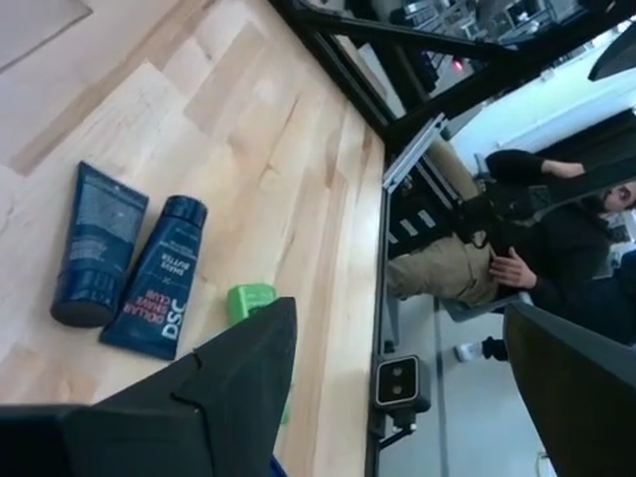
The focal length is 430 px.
Input: Approaching the dark-blue tube near (145, 329): gripper up or down in frame?
Output: down
Input: Assuming the gripper does not move, does the dark-blue cap near (183, 207) need to slide leftward to line up with it? Write 1 for yes and 0 for no.
Output: 0
Input: In this photo, which way must the dark-blue tube near (145, 329) travel vertically to reach the dark-blue cap near (183, 207): up or down?
Output: up
Input: Left or right in the image: which way should the dark-blue tube near (145, 329) be moved to line up with the gripper?
Output: right
Input: Will moving the gripper forward by 6.3 cm undershoot the dark-blue tube near (145, 329) at the fingertips? Write 1 for yes and 0 for no.
Output: 1
Input: do the fingertips undershoot the dark-blue cap near (183, 207) when the gripper goes 30 cm forward? Write 1 for yes and 0 for no.
Output: 0
